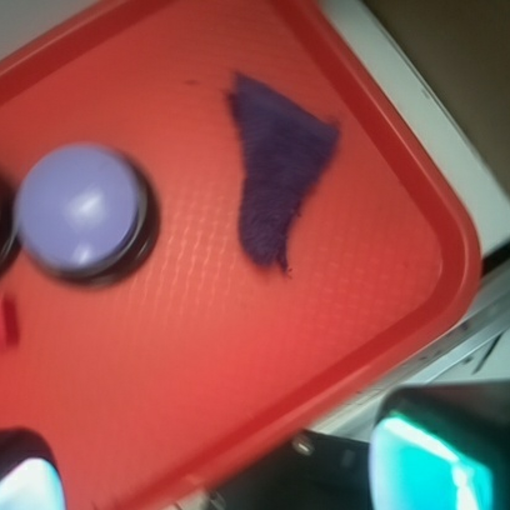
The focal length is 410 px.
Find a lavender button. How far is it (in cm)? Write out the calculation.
Position in the image: (80, 203)
Edge pixels: (55, 269), (101, 147)
Size in pixels = sqrt((101 - 55)**2 + (269 - 147)**2) = 130 px
Physical size ~ 7.5 cm
Distance = focal length * physical size / size in pixels = 410 * 7.5 / 130 = 23.7 cm
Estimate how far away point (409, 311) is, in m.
0.256
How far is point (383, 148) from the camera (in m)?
0.259
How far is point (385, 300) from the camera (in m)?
0.256
